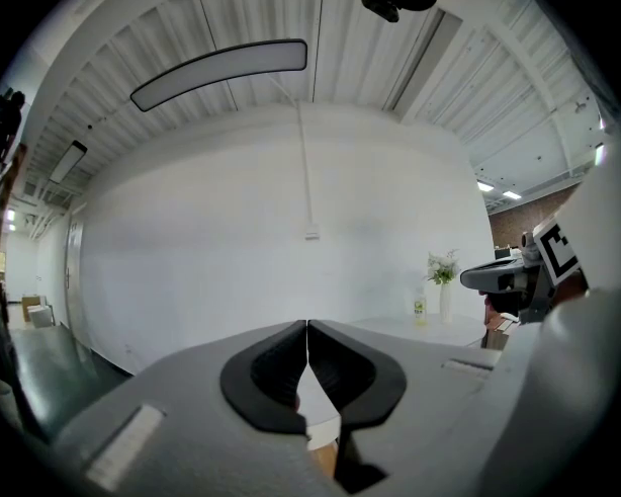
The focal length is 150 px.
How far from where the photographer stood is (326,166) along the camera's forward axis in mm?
1014

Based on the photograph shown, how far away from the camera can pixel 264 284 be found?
88.1cm

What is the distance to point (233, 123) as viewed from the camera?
3.412 feet

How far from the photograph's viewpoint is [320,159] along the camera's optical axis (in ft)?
3.34

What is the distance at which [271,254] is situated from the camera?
0.91 m

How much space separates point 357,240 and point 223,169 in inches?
42.95

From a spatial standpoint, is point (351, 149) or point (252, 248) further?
point (351, 149)

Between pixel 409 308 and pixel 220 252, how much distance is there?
4.306 feet

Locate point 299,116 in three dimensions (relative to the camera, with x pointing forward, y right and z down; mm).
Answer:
(1081, -86, -1141)

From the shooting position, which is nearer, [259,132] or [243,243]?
[243,243]

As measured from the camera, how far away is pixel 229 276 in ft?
2.86

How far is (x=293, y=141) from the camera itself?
1.03m

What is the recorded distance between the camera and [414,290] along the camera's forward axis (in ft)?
3.07

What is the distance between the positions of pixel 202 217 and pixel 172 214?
0.987 ft

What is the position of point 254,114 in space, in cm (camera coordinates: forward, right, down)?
(106.6, -49.7, -120.6)

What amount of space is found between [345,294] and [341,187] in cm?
70.2

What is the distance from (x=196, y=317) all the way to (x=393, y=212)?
153.8 centimetres

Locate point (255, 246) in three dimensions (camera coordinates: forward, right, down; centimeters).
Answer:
(90.8, -34.0, -1.3)

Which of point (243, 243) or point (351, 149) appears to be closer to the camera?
point (243, 243)

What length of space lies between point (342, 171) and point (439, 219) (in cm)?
87.8

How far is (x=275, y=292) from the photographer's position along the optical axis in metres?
0.88
